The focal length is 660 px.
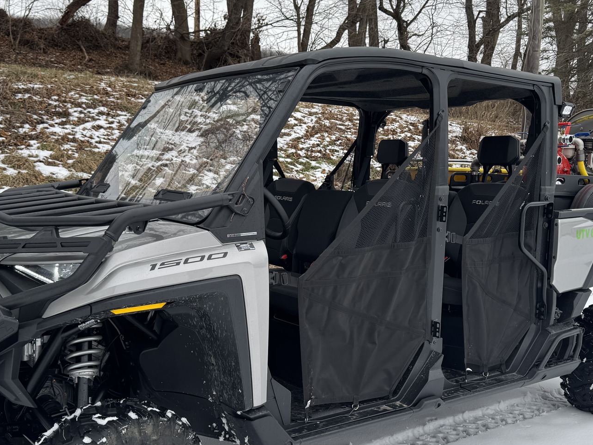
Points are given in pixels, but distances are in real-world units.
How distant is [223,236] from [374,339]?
1033 mm

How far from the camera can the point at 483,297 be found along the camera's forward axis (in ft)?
12.4

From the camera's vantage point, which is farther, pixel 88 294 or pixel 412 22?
pixel 412 22

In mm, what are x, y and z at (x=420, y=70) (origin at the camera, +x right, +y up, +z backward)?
(639, 778, -3465)

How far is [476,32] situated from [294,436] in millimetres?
23785

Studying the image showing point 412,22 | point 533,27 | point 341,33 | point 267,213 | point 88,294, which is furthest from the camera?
point 412,22

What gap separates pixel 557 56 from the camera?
16.9 metres

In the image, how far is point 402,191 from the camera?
10.9 feet

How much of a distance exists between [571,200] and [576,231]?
360mm

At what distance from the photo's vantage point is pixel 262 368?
2.83m

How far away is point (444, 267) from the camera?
3.83 metres

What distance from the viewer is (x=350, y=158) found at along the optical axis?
5.35 metres

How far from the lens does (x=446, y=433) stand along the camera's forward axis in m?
4.13

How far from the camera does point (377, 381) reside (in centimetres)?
333

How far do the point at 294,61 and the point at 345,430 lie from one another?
1.76 metres

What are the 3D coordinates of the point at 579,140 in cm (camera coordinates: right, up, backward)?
(203, 59, -479)

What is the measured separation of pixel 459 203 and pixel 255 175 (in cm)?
202

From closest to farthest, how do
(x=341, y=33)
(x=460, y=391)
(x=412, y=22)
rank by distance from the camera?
1. (x=460, y=391)
2. (x=341, y=33)
3. (x=412, y=22)

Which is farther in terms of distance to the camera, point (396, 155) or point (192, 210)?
point (396, 155)

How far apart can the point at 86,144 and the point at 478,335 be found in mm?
7297

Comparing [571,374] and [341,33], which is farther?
[341,33]

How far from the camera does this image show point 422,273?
3431 mm

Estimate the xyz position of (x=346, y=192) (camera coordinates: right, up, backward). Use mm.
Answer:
(325, 193, -4305)
